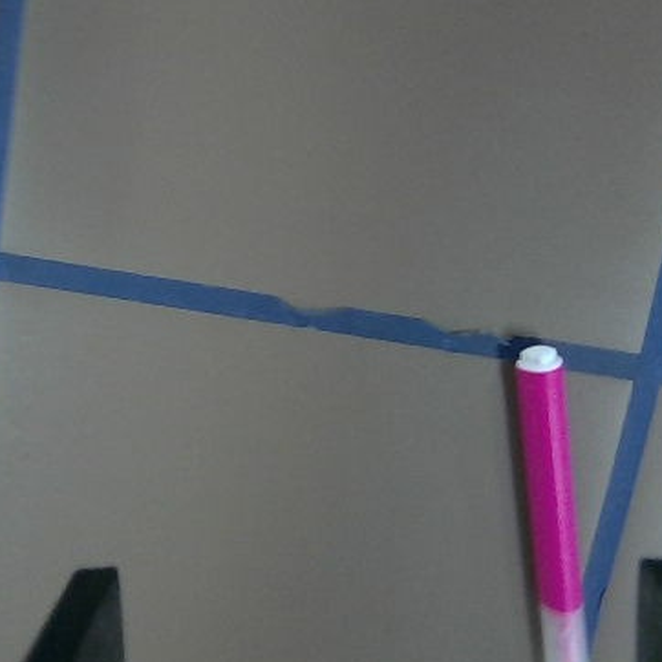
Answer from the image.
Right now, the pink pen seen at x=540, y=364 is 15 cm from the gripper tips.
